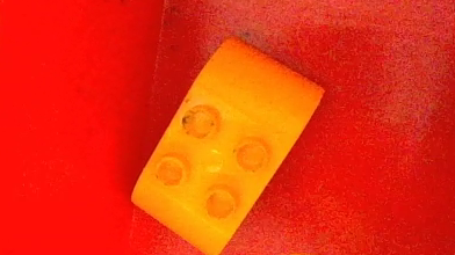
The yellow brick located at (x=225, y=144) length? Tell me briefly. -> The actual length of the yellow brick located at (x=225, y=144) is close to 55 millimetres.
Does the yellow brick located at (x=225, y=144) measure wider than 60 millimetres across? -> no
